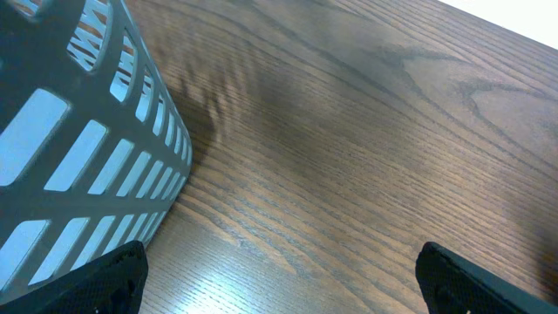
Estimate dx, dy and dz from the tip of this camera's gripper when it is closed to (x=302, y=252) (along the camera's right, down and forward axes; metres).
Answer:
(0.022, 0.057, 0.175)

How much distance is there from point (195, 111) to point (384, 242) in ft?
0.76

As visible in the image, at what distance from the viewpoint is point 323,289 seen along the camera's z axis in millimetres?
264

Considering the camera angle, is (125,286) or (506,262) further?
(506,262)

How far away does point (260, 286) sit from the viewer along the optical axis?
262 mm

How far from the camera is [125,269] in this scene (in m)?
0.09

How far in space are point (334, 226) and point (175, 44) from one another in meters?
0.26

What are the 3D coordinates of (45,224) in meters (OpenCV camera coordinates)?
(-0.077, 0.022, 0.092)

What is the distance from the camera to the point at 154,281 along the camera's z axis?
0.26 meters

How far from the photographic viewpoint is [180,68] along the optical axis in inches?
12.11

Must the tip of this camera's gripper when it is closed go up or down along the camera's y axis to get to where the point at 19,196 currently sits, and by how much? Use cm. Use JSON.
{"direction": "up", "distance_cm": 2.3}

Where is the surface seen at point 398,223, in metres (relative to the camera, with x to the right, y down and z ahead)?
(0.115, 0.065, 0.279)

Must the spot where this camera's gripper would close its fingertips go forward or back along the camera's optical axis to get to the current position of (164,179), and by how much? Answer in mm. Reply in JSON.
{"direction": "forward", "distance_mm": 90}

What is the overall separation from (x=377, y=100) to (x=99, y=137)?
0.27 m

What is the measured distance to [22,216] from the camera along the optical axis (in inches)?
3.16

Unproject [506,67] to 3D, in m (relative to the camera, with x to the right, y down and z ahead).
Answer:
(0.257, -0.103, 0.319)

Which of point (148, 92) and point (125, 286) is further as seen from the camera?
point (148, 92)

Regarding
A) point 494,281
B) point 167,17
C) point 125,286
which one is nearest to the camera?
point 494,281

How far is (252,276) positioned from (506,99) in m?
0.33

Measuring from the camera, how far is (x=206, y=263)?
10.43 inches

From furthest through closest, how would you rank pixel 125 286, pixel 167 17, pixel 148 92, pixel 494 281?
pixel 167 17 > pixel 148 92 > pixel 125 286 > pixel 494 281

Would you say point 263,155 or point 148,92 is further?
point 263,155

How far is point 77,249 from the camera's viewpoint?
0.12m

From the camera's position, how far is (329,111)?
302 mm

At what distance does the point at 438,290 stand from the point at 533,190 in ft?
0.97

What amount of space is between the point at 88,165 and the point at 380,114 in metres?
0.27

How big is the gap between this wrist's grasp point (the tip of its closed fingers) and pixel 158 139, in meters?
0.09
